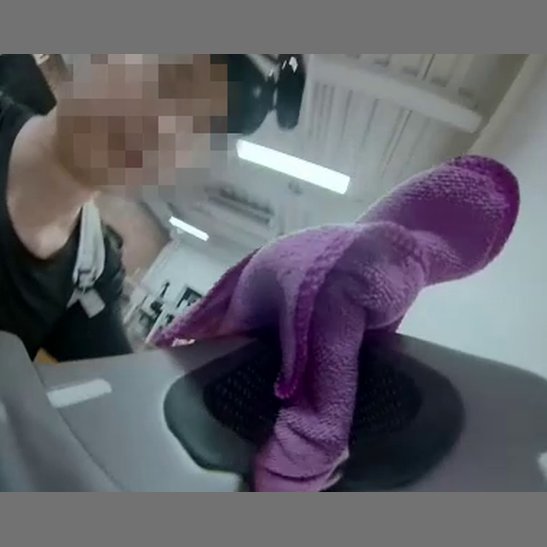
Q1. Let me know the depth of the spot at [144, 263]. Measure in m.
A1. roughly 5.45 meters

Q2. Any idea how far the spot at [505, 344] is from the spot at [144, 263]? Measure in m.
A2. roughly 6.43 meters

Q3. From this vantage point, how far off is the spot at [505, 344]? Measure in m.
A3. roughly 0.62 meters

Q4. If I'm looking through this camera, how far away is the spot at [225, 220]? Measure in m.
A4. roughly 4.27 meters

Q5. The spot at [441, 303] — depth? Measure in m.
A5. roughly 1.26 meters

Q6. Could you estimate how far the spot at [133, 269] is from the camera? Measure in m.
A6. roughly 5.24 meters

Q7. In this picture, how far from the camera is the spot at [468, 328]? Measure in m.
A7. roughly 0.92 meters

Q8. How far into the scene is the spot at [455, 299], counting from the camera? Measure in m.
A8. roughly 1.09 meters

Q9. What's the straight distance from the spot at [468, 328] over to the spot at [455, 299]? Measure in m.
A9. roughly 0.24 meters

